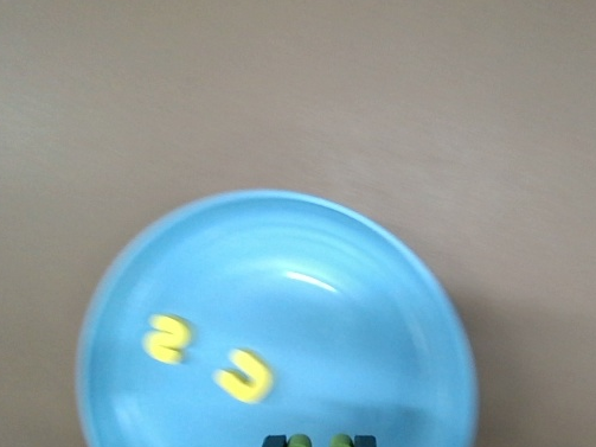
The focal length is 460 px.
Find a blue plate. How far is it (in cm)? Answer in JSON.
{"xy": [263, 313], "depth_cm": 23.5}
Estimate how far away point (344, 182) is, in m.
0.231
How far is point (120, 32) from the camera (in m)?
0.238
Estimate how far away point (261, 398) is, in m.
0.238
